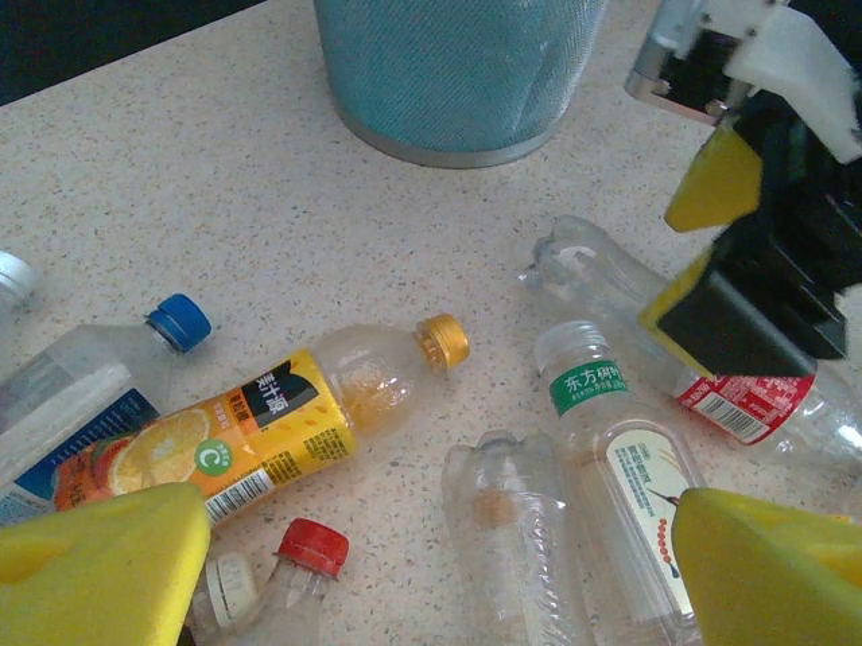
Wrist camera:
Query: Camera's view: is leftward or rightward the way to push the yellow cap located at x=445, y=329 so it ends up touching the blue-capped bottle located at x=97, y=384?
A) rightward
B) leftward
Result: B
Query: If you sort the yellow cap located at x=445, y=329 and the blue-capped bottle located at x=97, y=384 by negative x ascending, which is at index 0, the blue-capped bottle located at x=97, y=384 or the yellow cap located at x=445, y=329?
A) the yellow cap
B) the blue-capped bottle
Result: A
